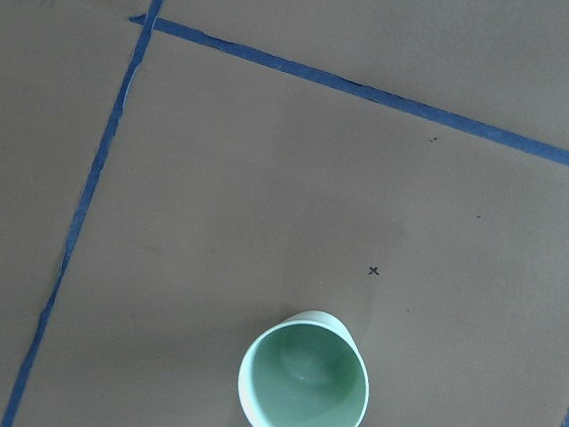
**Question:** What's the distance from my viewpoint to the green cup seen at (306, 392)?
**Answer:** About 0.336 m.

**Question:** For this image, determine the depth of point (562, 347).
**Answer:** Somewhere near 0.327 m.

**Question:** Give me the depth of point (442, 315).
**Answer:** I'd estimate 0.340 m.

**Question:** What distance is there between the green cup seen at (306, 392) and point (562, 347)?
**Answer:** Approximately 0.183 m.

